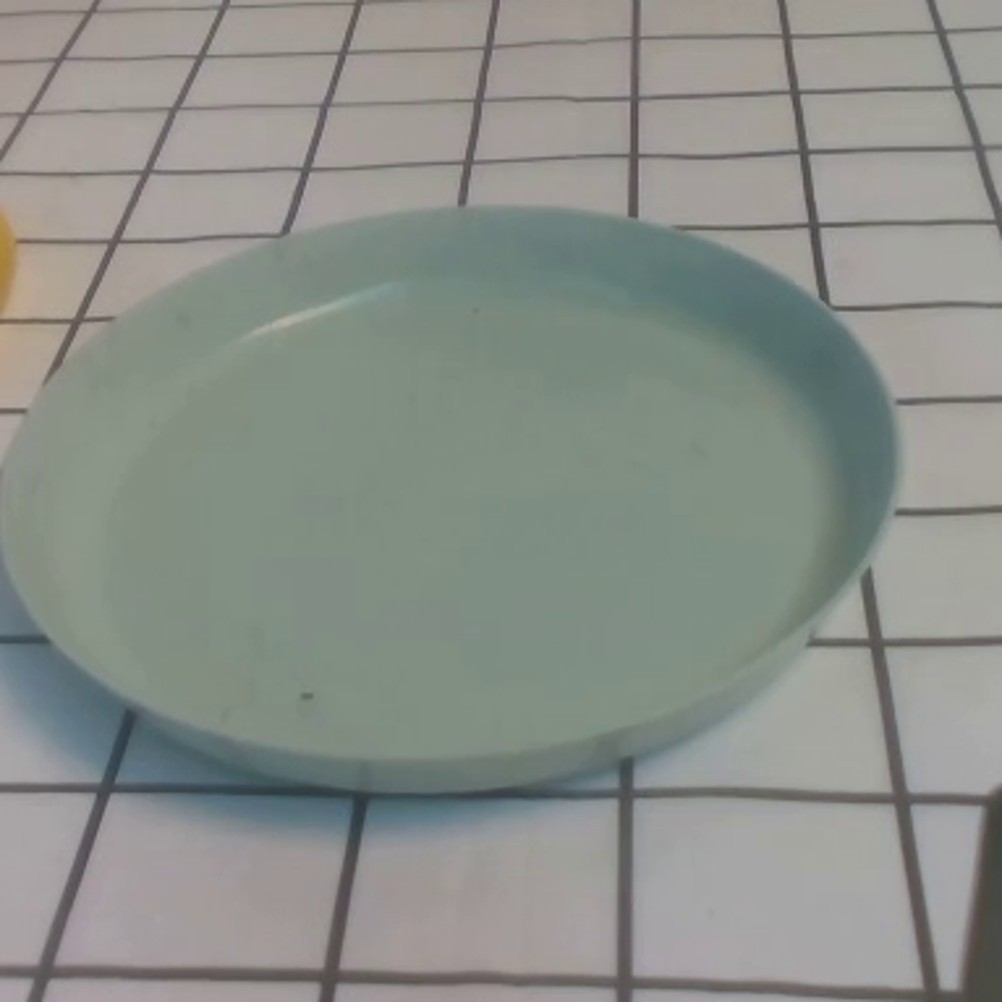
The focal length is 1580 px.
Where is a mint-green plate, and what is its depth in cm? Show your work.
Location: (425, 501)
Edges: (1, 501), (890, 501)
Size in pixels = 890 − 1 = 889 px
True size ≈ 19.5 cm
Depth = focal length × true size / size in pixels = 1580 × 19.5 / 889 = 34.7 cm
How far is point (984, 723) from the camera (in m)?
0.312
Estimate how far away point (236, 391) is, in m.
0.405
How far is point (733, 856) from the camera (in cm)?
29.2
